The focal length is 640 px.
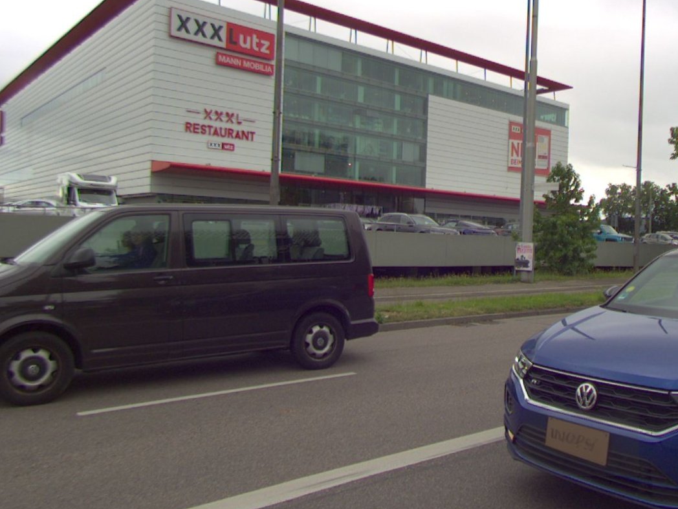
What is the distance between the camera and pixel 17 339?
6449mm

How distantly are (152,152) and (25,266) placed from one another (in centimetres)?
6867

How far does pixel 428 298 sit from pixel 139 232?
880 cm

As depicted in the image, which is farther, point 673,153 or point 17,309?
point 673,153

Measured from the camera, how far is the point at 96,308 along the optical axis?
676cm

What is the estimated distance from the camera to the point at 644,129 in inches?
952

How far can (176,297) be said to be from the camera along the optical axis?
711cm

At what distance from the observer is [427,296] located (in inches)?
603

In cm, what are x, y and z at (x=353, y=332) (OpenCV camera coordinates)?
(20, 95, 821)

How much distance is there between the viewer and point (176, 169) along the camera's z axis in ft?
227

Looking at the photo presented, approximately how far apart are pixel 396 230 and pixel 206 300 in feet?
57.2

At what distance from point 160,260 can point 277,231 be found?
1.38 metres

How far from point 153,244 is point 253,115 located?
242ft

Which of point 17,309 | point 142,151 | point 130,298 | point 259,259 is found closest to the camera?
point 17,309

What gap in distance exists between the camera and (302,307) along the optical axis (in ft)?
25.5

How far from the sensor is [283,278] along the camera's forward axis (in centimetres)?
767

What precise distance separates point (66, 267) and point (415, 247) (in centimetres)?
1899

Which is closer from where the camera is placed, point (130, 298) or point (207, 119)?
point (130, 298)

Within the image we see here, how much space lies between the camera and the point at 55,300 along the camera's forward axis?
21.7 feet

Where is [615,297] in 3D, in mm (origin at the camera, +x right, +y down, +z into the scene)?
(1986, 303, 4405)

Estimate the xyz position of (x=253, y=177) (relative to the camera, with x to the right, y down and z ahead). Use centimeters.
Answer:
(-937, -844, 7466)

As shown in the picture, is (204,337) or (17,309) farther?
(204,337)

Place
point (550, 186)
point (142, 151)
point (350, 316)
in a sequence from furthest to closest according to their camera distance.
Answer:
point (142, 151) → point (550, 186) → point (350, 316)
